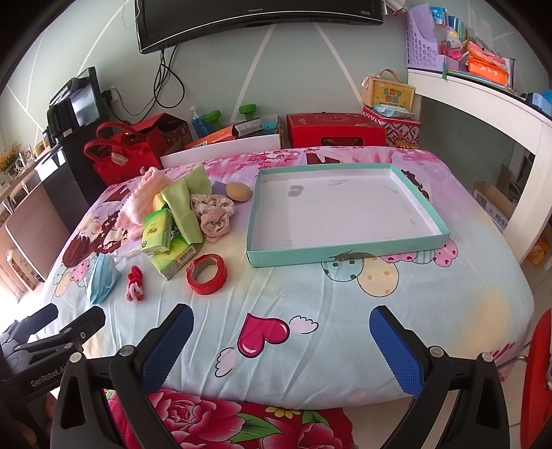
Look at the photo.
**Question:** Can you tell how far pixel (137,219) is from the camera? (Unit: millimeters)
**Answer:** About 317 mm from the camera.

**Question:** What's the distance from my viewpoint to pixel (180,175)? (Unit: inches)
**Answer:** Close to 20.5 in.

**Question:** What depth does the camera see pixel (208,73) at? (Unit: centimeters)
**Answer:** 62.9 cm or so.

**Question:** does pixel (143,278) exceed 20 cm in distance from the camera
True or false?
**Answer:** True

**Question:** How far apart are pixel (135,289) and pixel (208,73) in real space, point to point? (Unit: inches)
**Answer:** roughly 34.0 in

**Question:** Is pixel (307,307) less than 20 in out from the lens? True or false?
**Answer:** True

